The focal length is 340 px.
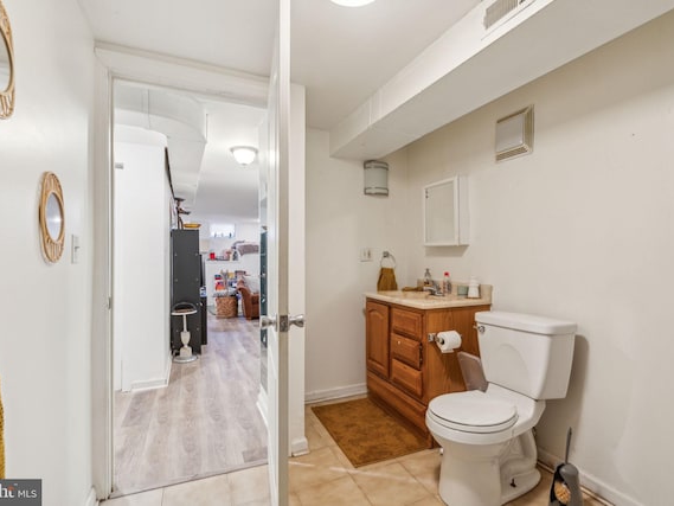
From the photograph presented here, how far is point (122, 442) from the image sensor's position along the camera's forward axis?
87.8 inches

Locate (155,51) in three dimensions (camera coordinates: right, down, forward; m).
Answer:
(-0.99, -1.10, 1.85)

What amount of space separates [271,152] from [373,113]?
3.23ft

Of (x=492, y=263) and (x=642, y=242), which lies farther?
(x=492, y=263)

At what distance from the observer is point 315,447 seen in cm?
214

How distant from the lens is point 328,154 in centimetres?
292

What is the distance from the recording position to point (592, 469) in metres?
1.67

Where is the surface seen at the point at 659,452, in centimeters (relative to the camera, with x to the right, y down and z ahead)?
(138, 85, 143)

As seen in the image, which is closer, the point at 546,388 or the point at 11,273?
the point at 11,273

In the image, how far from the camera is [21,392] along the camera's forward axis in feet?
3.08

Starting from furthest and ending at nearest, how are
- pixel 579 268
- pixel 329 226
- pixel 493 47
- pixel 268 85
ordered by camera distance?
1. pixel 329 226
2. pixel 268 85
3. pixel 579 268
4. pixel 493 47

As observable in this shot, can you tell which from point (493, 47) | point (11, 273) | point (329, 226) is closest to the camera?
point (11, 273)

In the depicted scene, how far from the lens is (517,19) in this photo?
1302mm

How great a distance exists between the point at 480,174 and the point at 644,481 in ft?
6.03

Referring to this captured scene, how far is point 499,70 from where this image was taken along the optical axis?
1.61 m

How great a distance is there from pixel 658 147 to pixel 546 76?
75 cm

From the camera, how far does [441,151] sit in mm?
2765

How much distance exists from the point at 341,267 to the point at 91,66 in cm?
207

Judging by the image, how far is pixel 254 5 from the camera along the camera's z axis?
1.51 m

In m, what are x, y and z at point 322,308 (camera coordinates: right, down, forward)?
(-0.12, 0.47, 2.88)

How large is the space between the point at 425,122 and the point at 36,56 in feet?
6.39

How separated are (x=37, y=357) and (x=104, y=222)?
882 millimetres
